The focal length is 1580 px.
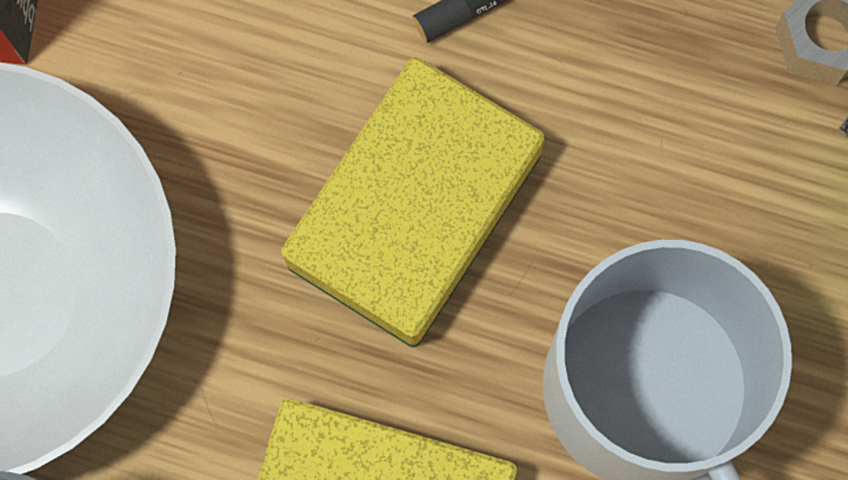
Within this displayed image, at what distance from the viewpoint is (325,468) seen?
65.2cm

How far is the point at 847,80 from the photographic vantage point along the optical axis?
0.718 m

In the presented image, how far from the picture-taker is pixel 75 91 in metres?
0.662

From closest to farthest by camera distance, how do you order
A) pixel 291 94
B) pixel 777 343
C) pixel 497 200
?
1. pixel 777 343
2. pixel 497 200
3. pixel 291 94

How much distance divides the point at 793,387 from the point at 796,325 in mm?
27

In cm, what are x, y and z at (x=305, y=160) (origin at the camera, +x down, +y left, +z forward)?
(-3.6, 5.3, 71.3)

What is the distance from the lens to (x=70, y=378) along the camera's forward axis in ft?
2.233

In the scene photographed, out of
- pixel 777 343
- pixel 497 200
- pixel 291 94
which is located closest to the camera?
pixel 777 343

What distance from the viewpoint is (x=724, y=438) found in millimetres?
677

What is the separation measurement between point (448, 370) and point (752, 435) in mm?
148

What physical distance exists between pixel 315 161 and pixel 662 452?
7.88 inches

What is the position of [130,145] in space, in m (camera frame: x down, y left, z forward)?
(-0.039, 0.122, 0.657)

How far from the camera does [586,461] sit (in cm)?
65.9

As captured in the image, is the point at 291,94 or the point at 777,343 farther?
the point at 291,94

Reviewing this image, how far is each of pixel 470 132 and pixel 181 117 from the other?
0.135m

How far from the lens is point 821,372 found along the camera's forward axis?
68.7 centimetres

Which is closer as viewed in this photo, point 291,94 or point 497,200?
point 497,200

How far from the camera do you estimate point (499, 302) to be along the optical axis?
2.285 feet

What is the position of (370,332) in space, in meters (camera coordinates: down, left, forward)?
(0.041, 0.023, 0.694)

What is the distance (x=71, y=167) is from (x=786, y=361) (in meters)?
0.317

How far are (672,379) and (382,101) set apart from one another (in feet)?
0.571

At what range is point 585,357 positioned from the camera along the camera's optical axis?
686 mm
